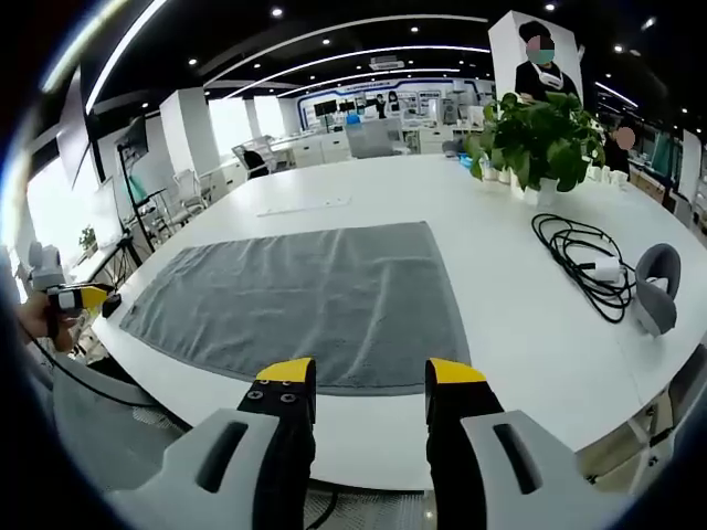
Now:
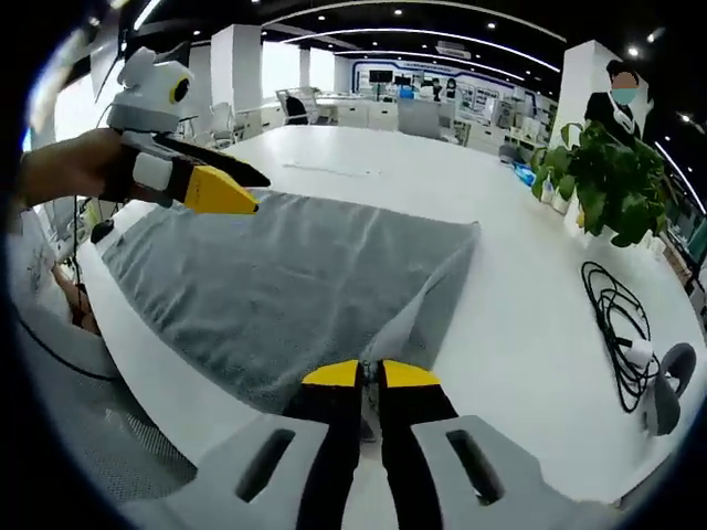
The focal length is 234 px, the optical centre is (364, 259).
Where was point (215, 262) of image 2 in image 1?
[224, 299]
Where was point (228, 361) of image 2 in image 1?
[250, 361]
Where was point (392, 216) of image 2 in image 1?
[354, 231]
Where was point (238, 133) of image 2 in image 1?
[206, 196]
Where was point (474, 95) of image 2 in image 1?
[418, 100]
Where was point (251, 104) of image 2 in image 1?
[211, 165]
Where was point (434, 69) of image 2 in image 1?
[374, 86]
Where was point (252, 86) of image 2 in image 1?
[208, 147]
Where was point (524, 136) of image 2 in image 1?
[471, 125]
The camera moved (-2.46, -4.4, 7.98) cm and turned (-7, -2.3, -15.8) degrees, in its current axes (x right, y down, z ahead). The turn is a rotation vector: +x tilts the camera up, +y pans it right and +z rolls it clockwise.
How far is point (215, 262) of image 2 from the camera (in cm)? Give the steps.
Same point in image 1: (224, 299)
Lens distortion: too large to triangulate
Depth by eye ≈ 27.6 cm
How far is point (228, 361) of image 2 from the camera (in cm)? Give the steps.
Same point in image 1: (250, 361)
Lens distortion: too large to triangulate
Depth by eye ≈ 18.0 cm
